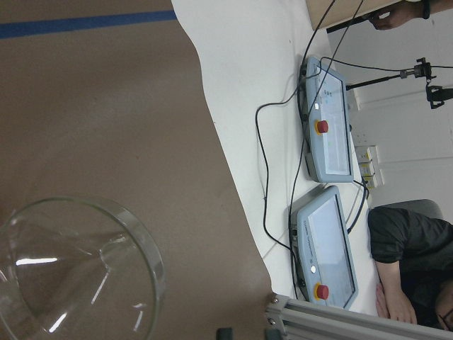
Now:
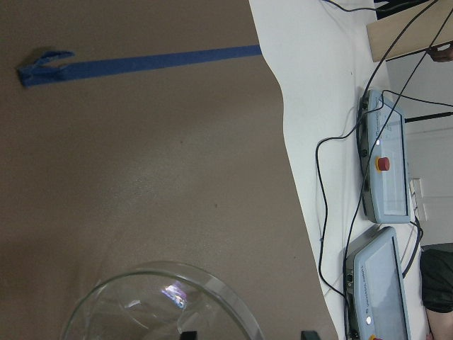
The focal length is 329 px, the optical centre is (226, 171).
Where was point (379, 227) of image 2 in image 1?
[324, 187]
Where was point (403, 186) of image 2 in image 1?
[345, 147]
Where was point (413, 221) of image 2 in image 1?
[358, 181]
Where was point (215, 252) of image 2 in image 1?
[138, 199]
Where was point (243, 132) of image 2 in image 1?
[161, 91]
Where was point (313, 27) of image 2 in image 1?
out of view
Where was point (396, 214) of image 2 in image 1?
[339, 174]
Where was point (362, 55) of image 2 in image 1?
[300, 24]
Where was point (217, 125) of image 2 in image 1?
[133, 84]
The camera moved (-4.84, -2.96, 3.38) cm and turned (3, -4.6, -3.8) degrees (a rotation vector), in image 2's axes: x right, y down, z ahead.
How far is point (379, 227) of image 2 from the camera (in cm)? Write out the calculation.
In image 1: (324, 187)
Lens distortion: small
Without the rotation = (324, 187) rotated by (-3, 4.6, 3.8) degrees = (352, 213)
Disparity in x = 352 - 379 = -27 px
Pixels from centre = 352 - 226 = 126 px
Depth = (focal length · move right - pixels from centre · move ahead) / disparity = (329 · (-4.84) - 126 · 3.38) / (-27) = (-1592.36 - 425.88) / (-27) = -2018.24 / (-27) = 74.7 cm
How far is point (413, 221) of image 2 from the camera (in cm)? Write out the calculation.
In image 1: (358, 181)
Lens distortion: small
Without the rotation = (358, 181) rotated by (-3, 4.6, 3.8) degrees = (389, 209)
Disparity in x = 389 - 413 = -24 px
Pixels from centre = 389 - 226 = 163 px
Depth = (focal length · move right - pixels from centre · move ahead) / disparity = (329 · (-4.84) - 163 · 3.38) / (-24) = (-1592.36 - 550.94) / (-24) = -2143.3 / (-24) = 89.3 cm
